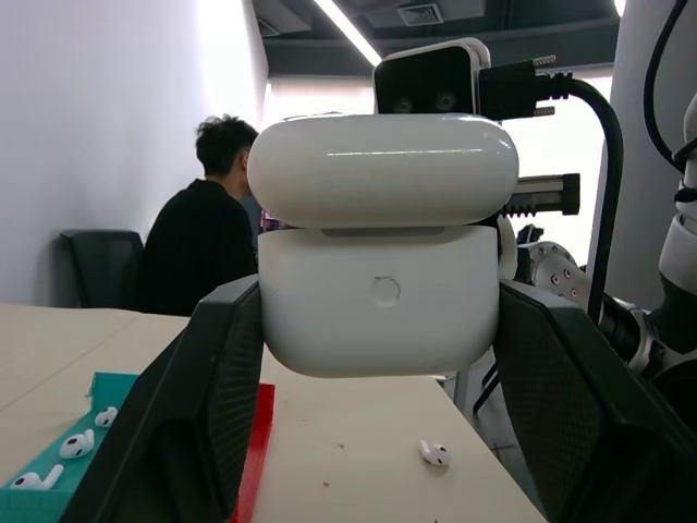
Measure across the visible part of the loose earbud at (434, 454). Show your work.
True size ~ 2.4 cm
Edges: (420, 450), (449, 458)
Size in the image = sqrt((449 - 420)**2 + (458 - 450)**2) = 30 px
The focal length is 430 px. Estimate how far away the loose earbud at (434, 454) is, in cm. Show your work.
Depth = focal length * true size / size in the image = 430 * 2.4 / 30 = 34.4 cm
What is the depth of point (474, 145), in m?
0.079
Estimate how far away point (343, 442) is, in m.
0.352
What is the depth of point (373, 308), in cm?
8.8
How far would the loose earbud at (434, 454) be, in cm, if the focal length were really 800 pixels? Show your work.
Depth = focal length * true size / size in the image = 800 * 2.4 / 30 = 64.0 cm
